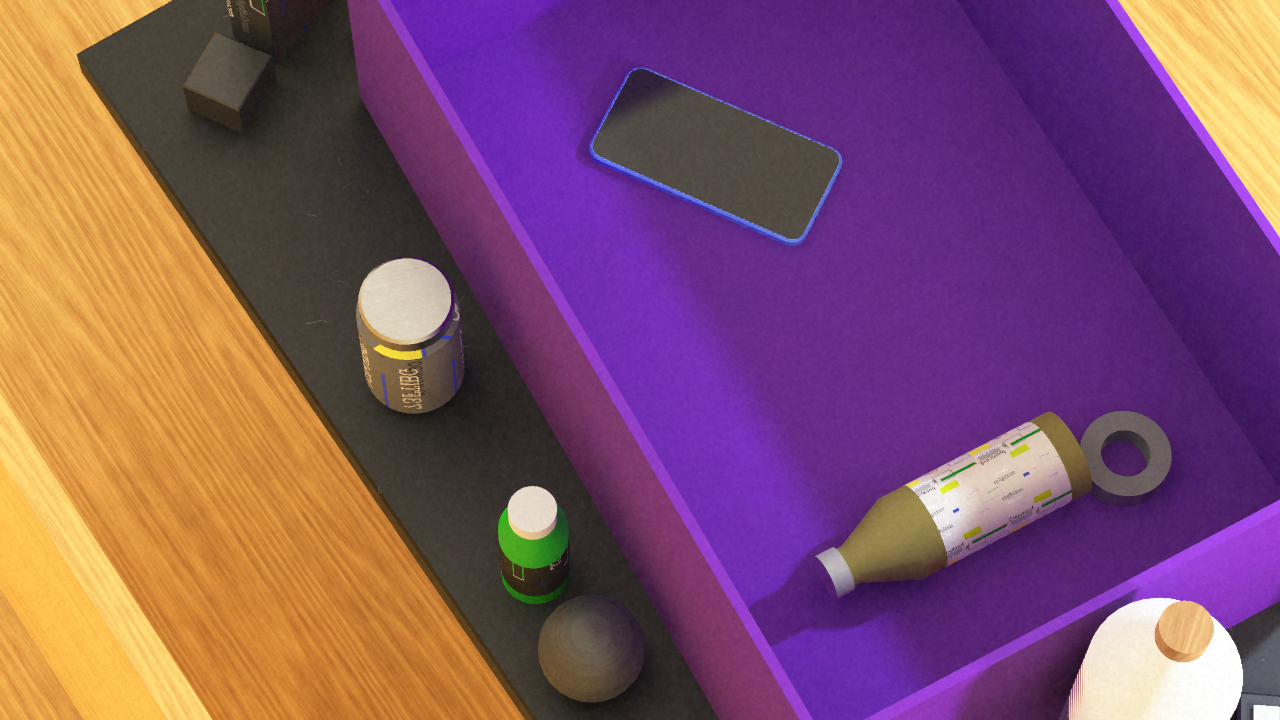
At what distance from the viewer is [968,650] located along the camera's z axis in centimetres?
215.3

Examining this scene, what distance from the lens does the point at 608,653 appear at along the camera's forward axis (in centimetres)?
208.7

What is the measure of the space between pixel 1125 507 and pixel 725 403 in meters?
0.267

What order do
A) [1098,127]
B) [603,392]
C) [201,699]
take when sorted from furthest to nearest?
[201,699]
[1098,127]
[603,392]

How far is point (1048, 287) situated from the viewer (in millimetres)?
2253

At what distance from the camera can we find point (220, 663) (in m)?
2.823

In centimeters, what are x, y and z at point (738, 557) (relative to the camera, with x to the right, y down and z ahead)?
(6.3, 12.6, 217.6)

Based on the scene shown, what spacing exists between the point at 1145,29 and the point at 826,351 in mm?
946

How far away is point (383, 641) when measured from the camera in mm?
2832

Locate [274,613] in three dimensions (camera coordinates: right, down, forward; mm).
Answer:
(-305, 211, 2841)

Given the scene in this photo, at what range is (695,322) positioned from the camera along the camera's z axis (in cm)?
224.0

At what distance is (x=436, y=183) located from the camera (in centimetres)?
218.9

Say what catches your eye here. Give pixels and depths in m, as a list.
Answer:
- ball (591, 648): 2.085 m

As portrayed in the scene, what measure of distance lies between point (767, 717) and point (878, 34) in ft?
1.819

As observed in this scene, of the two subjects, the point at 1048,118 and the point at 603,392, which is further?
the point at 1048,118

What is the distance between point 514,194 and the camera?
7.467 ft

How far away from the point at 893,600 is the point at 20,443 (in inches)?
22.84

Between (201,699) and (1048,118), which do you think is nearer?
(1048,118)
